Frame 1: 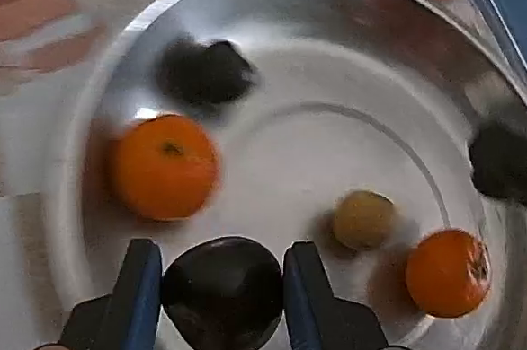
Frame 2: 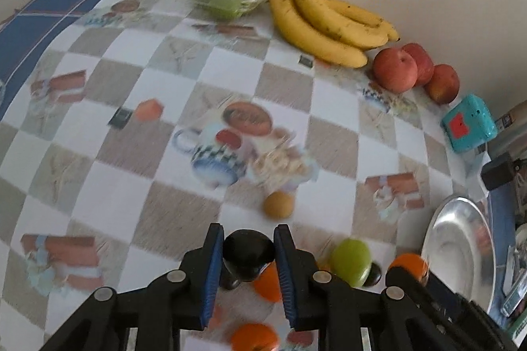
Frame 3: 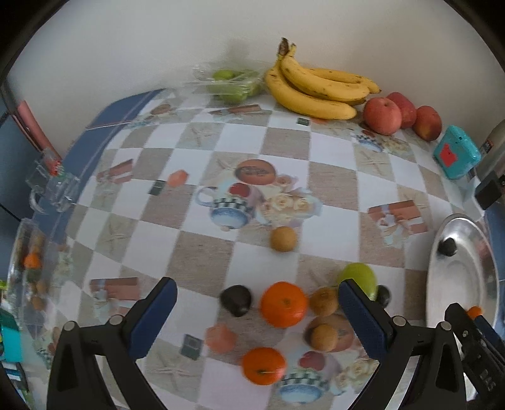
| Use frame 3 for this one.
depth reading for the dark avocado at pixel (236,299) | 16 centimetres. |
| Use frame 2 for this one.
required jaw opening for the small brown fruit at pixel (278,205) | 3 centimetres. |
